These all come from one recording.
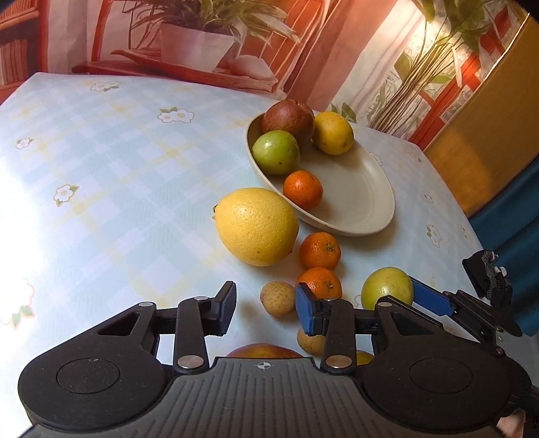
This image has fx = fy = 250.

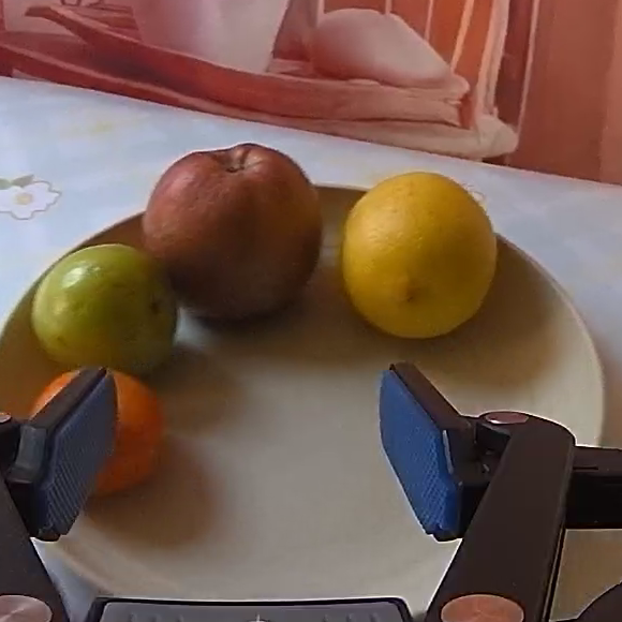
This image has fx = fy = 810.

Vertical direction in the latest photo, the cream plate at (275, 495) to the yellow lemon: up.
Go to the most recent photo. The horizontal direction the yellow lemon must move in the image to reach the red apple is left.
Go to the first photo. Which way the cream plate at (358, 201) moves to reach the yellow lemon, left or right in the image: left.
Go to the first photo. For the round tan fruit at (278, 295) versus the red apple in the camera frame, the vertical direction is down.
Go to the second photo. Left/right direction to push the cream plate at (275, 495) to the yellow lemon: right.
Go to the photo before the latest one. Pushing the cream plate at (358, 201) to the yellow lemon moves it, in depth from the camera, closer
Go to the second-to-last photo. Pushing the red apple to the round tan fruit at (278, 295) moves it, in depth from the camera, closer
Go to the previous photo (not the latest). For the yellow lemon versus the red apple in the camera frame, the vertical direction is down.
